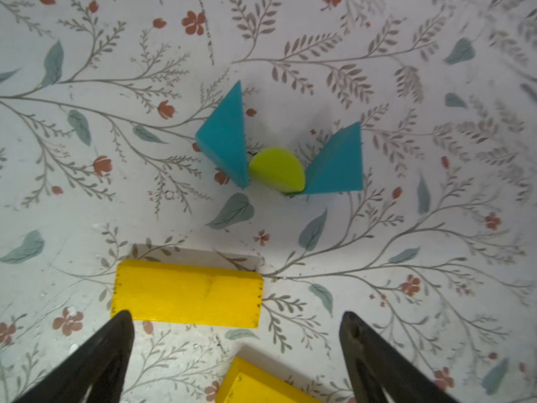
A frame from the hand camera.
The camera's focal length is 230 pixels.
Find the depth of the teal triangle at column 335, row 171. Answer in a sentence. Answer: Its depth is about 13.8 cm.
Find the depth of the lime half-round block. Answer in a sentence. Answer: Its depth is about 13.1 cm.
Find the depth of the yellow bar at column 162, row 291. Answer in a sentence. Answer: Its depth is about 13.6 cm.
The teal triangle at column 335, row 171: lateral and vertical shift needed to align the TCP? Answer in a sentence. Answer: That's 5.9 cm to the right and 4.0 cm up.
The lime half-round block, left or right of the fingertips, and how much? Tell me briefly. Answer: Estimate: 2.2 cm to the right.
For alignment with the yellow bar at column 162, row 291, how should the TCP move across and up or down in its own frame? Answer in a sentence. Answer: To line the gripper up with the yellow bar at column 162, row 291 in its own frame, it should move 4.6 cm to the left and 2.0 cm down.
